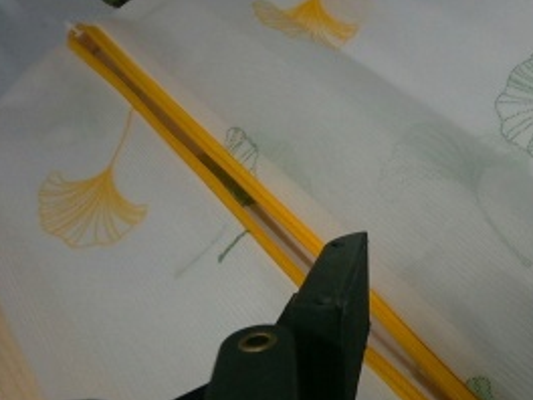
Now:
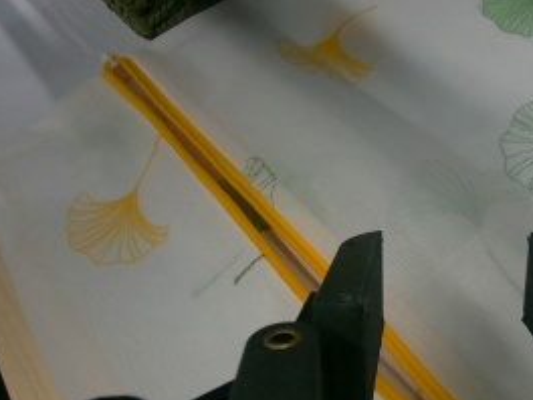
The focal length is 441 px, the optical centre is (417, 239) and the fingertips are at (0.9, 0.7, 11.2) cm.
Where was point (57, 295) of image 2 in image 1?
[32, 282]
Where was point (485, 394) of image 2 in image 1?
[488, 368]
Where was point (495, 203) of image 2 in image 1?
[492, 167]
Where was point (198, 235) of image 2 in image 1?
[179, 212]
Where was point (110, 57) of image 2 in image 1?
[74, 26]
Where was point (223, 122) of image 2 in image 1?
[199, 92]
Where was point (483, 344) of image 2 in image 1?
[484, 315]
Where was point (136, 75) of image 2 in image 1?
[104, 45]
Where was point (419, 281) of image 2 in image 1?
[413, 251]
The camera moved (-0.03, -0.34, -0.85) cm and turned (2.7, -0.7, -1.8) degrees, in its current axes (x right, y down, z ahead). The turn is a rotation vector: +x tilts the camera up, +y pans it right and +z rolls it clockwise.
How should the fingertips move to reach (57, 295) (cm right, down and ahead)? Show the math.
Same point in image 1: (32, 282)
Lens distortion: small
Without the rotation = (32, 282) rotated by (-2.7, 0.7, 1.8) degrees = (38, 291)
Disparity in x = 38 - 57 = -19 px
Pixels from centre = 38 - 417 = -379 px
Depth = (focal length * move right - pixels from centre * move ahead) / disparity = (441 * (-0.03) - (-379) * (-0.85)) / (-19) = (-13.23 - 322.15) / (-19) = -335.38 / (-19) = 17.7 cm
Right of the camera = (x - centre x) * depth / focal length = (57 - 417) * 17.7 / 441 = -14.4 cm
Down from the camera = (y - centre y) * depth / focal length = (295 - 239) * 17.7 / 441 = 2.2 cm
Offset = (right, down, depth) - fingertips = (-14.4, 2.2, 17.7) - (0.9, 0.7, 11.2) = (-15.3, 1.5, 6.5) cm
If I closed now, would that point be between the fingertips? no
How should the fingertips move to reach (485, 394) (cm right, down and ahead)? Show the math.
Same point in image 1: (488, 368)
Lens distortion: small
Without the rotation = (488, 368) rotated by (-2.7, 0.7, 1.8) degrees = (490, 393)
Disparity in x = 490 - 485 = 5 px, too small to triangulate
Depth by eye ≈ 12.8 cm
Right of the camera = (x - centre x) * depth / focal length = (485 - 417) * 12.8 / 441 = 2.0 cm
Down from the camera = (y - centre y) * depth / focal length = (394 - 239) * 12.8 / 441 = 4.5 cm
Offset = (right, down, depth) - fingertips = (2.0, 4.5, 12.8) - (0.9, 0.7, 11.2) = (1.1, 3.8, 1.6) cm
If I closed now, would that point be between the fingertips? no
